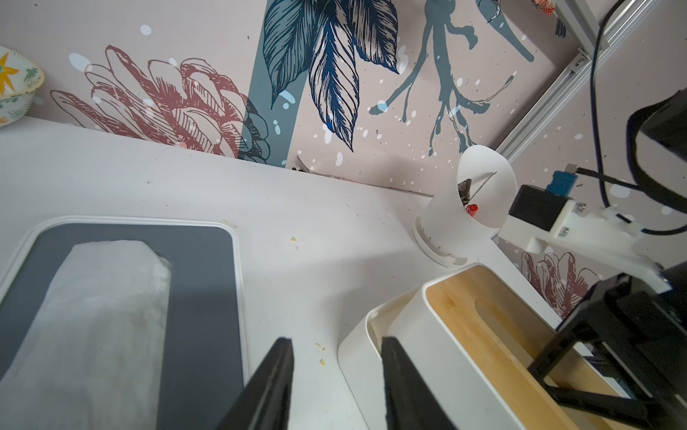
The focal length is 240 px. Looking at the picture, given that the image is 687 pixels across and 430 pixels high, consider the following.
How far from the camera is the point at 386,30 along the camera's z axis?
40.4cm

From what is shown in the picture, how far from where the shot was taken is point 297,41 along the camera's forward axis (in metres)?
0.366

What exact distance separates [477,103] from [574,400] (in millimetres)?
587

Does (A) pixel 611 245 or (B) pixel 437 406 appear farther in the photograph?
(A) pixel 611 245

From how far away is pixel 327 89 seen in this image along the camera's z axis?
429 millimetres

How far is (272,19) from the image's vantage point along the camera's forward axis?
33.8cm

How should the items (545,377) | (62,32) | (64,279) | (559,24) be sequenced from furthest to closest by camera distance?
(559,24) > (62,32) > (64,279) > (545,377)

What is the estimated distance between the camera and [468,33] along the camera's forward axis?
0.457m

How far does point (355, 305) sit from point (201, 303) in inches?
6.52

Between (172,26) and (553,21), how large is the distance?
69.2 cm

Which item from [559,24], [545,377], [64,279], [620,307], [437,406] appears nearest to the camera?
[437,406]

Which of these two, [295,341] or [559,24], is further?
[559,24]

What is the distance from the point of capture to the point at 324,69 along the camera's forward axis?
407mm

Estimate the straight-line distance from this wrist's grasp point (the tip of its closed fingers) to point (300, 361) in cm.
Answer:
15.6

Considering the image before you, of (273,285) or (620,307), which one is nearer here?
(620,307)

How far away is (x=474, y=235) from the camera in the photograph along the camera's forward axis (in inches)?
15.27

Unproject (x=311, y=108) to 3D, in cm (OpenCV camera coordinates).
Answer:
(-5.1, -17.2, 43.7)

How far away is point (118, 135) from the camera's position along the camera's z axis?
0.342 metres

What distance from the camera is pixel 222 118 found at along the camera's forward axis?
38.6cm

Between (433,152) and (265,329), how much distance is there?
22.46 inches

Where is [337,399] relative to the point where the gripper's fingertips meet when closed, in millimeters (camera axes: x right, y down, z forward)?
(-2, 107, 120)

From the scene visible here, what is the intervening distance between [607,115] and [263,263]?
29.36 inches

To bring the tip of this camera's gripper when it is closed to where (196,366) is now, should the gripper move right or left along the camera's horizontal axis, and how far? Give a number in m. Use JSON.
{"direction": "left", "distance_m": 0.111}

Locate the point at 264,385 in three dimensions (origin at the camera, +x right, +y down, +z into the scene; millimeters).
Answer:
(-21, 47, 70)

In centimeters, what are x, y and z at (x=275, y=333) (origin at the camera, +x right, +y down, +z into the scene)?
(-6.1, 11.0, 23.2)

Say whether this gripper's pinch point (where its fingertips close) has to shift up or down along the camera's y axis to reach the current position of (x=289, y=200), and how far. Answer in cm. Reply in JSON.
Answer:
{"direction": "up", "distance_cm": 6.4}

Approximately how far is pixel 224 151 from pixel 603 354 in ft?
1.562
